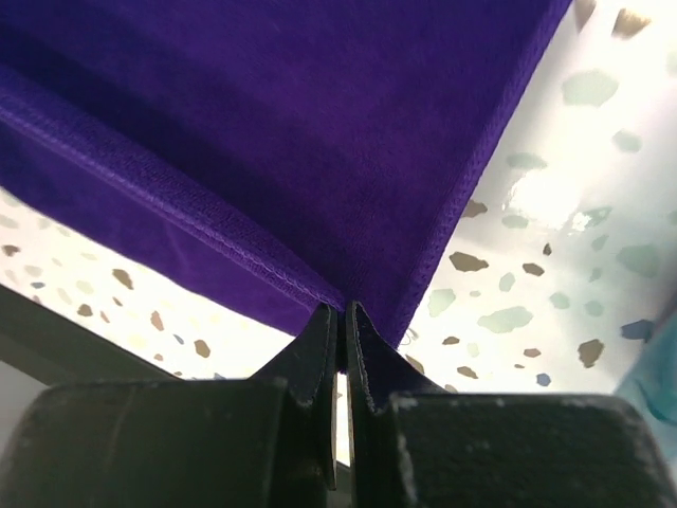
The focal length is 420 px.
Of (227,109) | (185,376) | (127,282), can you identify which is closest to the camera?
(227,109)

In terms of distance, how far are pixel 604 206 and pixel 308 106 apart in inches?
5.44

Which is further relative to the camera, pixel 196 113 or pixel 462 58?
pixel 196 113

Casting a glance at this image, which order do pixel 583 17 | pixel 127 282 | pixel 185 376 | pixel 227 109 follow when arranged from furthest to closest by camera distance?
pixel 185 376 > pixel 127 282 > pixel 227 109 > pixel 583 17

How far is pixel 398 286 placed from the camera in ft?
0.637

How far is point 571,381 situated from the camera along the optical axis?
0.231 m

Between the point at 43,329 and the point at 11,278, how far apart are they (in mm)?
52

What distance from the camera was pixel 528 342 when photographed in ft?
0.745

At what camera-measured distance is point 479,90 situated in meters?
0.162

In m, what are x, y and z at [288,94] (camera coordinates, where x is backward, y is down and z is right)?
(-0.187, -0.075, -0.027)

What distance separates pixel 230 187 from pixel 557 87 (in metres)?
0.151

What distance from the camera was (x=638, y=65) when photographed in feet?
0.501

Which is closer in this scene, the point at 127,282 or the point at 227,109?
the point at 227,109

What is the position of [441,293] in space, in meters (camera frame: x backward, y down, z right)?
(-0.228, 0.018, 0.052)

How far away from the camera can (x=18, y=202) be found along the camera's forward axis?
0.979 feet

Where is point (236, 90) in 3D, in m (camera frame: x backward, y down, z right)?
(-0.193, -0.079, -0.051)

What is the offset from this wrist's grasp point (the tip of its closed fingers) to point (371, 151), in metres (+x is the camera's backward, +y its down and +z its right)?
(-0.037, -0.066, 0.013)

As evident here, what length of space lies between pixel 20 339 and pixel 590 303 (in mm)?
468

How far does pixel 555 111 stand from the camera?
168 millimetres

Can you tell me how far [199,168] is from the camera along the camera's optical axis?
20.5cm

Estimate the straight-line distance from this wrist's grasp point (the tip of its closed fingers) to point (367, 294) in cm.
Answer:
4.8

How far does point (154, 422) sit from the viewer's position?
0.105 feet

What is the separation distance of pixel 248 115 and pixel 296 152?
0.029 m

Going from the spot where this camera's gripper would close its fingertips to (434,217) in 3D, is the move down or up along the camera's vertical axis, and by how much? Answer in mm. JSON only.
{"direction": "up", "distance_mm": 37}

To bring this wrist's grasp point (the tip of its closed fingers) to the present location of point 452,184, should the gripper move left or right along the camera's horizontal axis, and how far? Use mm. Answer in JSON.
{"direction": "right", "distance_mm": 47}

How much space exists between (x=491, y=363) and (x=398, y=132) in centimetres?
14.5

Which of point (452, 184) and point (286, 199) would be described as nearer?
point (452, 184)
